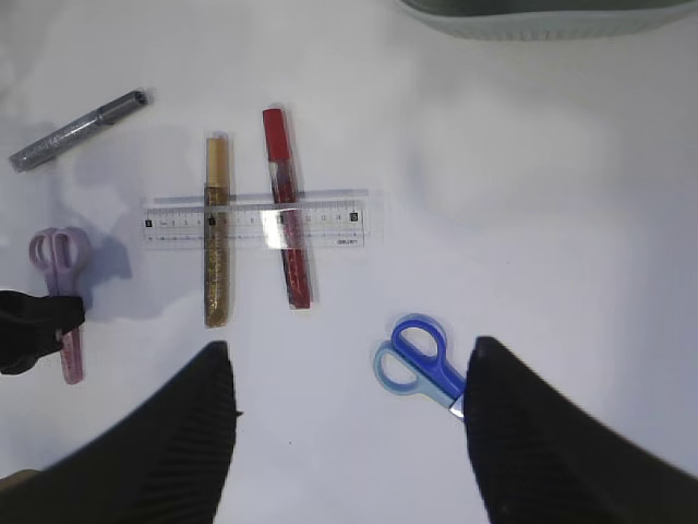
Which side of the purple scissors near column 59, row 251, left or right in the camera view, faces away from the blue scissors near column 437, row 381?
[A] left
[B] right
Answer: A
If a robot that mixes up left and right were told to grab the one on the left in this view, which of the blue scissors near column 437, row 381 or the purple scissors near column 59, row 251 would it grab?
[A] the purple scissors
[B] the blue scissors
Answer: B
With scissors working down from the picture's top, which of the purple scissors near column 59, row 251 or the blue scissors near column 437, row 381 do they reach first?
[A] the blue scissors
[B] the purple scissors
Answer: B
